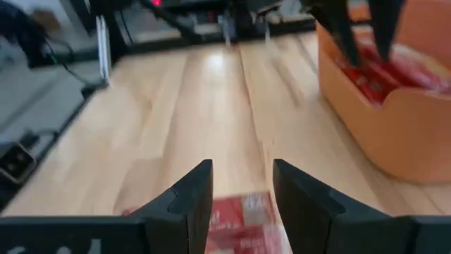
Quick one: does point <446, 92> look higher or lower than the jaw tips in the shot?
higher

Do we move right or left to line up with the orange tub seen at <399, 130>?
right

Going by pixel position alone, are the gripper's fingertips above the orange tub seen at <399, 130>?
no

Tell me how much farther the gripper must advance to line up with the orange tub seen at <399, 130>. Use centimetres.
roughly 10.9 cm

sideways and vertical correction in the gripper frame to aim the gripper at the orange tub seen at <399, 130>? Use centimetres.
right: 16.1 cm, down: 2.3 cm

